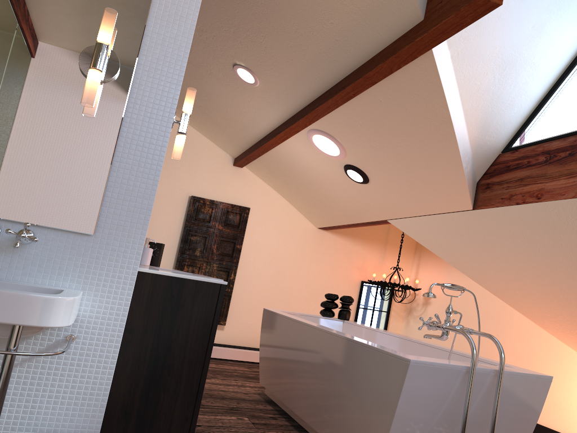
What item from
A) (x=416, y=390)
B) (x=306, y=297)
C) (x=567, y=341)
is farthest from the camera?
(x=306, y=297)

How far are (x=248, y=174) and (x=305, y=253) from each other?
1.10 meters

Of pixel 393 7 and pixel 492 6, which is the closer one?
pixel 492 6

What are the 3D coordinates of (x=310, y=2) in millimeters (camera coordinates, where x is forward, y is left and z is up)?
(2561, -114, 1199)

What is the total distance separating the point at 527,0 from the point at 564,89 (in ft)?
2.12

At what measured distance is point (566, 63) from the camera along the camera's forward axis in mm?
2823

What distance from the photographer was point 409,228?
4058 millimetres

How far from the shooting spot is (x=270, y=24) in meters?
2.92

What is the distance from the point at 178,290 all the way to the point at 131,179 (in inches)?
20.2

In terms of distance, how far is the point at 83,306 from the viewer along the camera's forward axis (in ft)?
5.46

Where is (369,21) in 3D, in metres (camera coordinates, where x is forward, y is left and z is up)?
(2.44, -0.39, 1.05)

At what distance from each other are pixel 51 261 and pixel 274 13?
6.26 feet

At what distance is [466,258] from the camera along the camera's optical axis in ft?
11.8

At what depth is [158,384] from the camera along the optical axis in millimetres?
1987

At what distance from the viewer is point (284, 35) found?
2.94 metres

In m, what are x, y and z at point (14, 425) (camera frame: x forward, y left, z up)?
(1.60, 0.88, -0.61)

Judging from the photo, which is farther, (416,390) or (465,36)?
(465,36)

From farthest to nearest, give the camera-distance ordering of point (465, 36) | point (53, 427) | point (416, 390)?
1. point (465, 36)
2. point (416, 390)
3. point (53, 427)

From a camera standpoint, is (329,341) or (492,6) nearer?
(492,6)

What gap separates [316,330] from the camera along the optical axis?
303 centimetres

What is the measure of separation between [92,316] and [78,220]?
12.6 inches

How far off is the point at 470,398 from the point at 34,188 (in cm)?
191

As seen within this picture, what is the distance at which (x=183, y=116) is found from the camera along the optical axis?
2.23 metres
